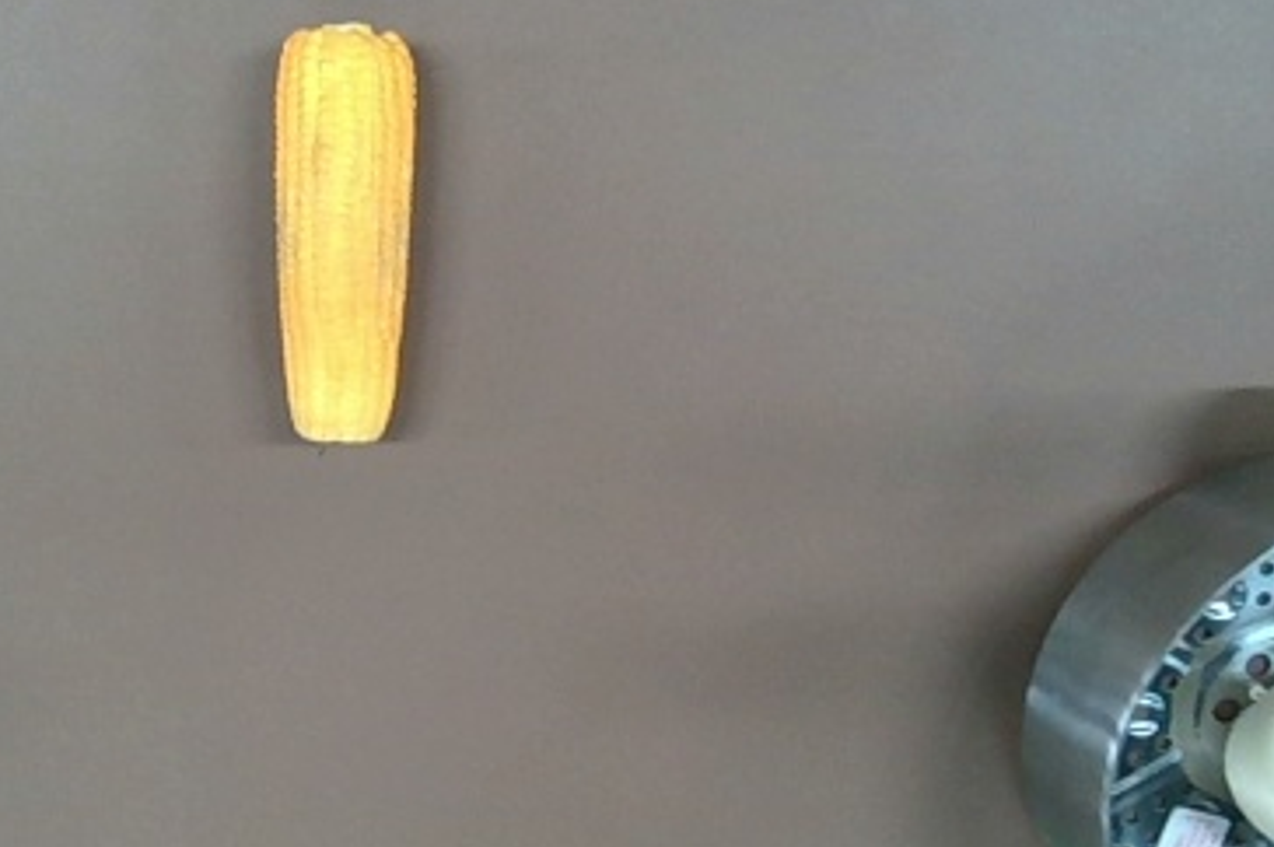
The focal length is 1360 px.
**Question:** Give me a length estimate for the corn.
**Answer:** About 0.151 metres, I think.

